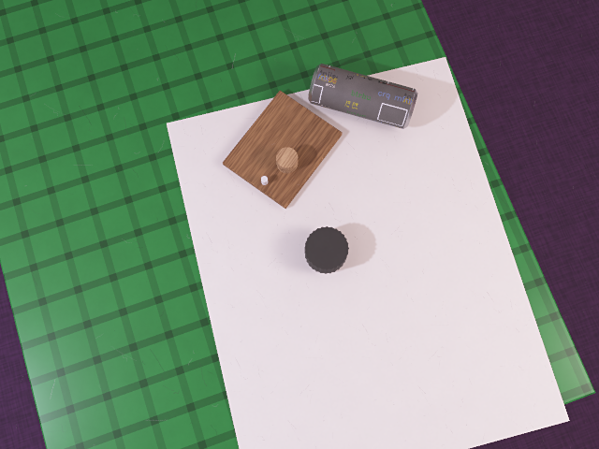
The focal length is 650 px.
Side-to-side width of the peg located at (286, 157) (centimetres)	3
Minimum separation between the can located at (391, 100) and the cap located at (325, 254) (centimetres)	15
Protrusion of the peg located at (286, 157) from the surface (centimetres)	2
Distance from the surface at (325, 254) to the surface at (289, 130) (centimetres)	18
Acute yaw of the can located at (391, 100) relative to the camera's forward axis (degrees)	74
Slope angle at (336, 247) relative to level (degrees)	0
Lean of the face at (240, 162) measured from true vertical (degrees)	90
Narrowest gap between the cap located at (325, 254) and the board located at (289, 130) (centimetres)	5
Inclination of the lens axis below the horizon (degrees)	76
